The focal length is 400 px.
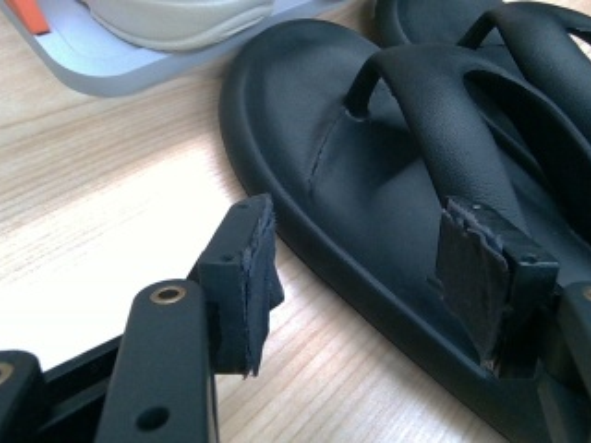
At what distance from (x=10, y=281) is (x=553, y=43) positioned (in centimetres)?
23.7

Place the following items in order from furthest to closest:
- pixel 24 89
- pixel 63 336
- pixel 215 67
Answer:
pixel 215 67
pixel 24 89
pixel 63 336

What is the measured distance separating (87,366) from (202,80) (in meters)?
0.153

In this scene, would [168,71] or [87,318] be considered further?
[168,71]

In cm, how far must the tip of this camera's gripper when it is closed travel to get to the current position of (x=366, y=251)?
4.8

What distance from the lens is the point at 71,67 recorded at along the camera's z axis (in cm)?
16.4

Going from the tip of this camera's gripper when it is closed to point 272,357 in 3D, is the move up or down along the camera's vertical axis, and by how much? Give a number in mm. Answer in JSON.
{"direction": "down", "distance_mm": 48}

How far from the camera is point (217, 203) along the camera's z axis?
0.167 m

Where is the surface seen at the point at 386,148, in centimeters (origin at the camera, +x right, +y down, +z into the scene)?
(4.2, -3.3, 18.2)

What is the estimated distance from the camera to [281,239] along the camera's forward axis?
0.166m

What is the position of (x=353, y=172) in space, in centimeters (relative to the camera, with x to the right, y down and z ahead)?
(2.5, -2.1, 17.3)

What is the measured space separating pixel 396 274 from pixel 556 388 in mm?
86

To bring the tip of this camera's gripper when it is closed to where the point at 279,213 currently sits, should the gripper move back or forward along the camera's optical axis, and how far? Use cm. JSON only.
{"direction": "forward", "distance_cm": 4.7}

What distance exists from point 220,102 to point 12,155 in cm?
8.1

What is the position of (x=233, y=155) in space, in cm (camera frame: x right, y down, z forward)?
(-2.5, -2.6, 16.3)

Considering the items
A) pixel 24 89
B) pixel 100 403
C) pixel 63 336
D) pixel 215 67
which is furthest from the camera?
pixel 215 67

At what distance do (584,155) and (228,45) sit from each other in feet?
0.562

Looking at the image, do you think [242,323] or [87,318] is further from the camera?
[87,318]

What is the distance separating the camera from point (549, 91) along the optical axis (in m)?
0.173

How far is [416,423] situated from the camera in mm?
150

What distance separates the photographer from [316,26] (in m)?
0.197

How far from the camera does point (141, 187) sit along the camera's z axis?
0.533ft

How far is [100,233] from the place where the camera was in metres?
0.152

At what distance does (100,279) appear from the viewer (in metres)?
0.145

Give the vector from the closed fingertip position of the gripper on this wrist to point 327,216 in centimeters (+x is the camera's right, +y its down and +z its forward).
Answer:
(-0.3, -0.4, 4.9)

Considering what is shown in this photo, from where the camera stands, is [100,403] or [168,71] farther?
[168,71]

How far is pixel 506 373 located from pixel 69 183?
0.157m
